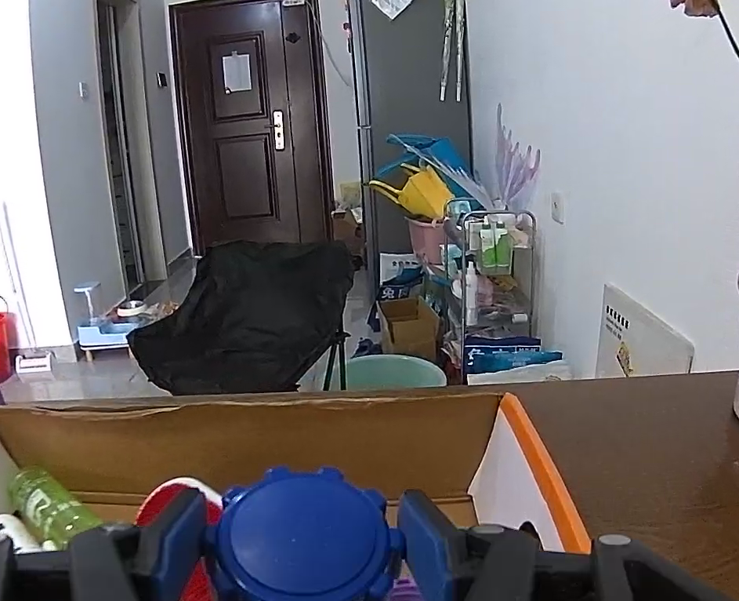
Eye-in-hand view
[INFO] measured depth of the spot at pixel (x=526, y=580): 8 centimeters.
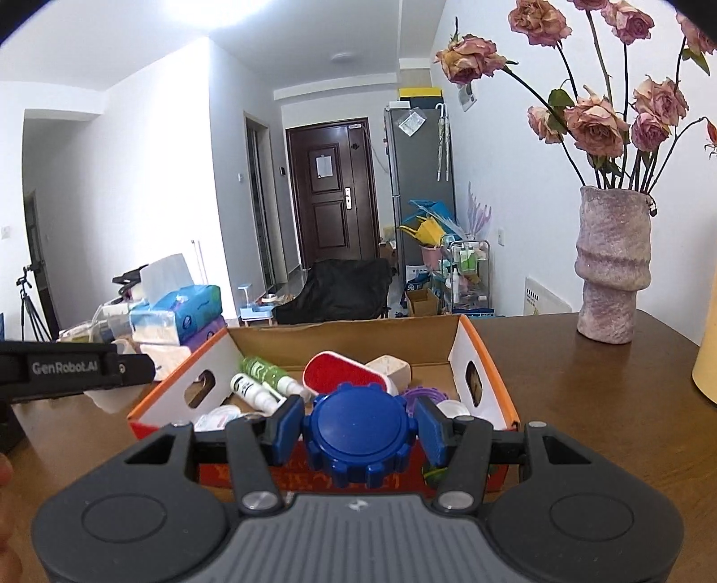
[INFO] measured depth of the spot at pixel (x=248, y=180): 309 centimeters.
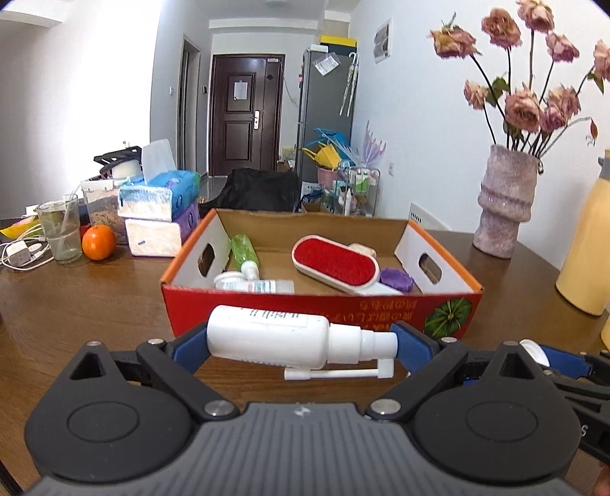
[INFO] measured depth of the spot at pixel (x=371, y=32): 199 centimeters.
